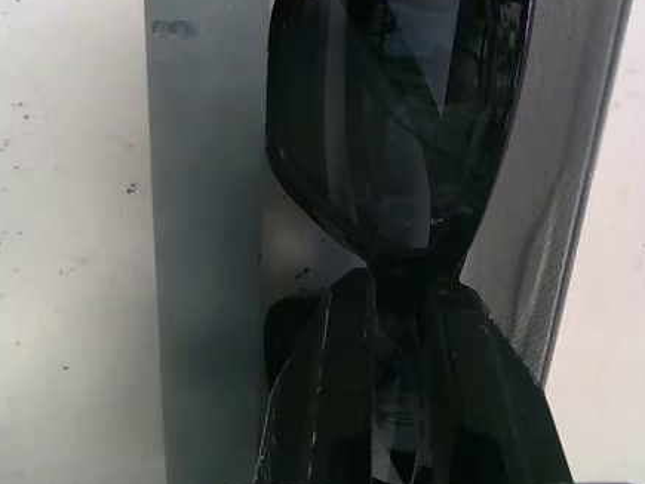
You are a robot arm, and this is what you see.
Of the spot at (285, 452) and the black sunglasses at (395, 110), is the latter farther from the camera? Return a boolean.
true

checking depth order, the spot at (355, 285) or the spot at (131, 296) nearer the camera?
spot at (355, 285)

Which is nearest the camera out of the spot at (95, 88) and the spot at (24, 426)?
spot at (95, 88)

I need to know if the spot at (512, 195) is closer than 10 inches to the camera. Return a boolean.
true

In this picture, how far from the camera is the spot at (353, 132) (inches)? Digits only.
4

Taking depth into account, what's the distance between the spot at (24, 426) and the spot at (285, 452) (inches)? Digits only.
4

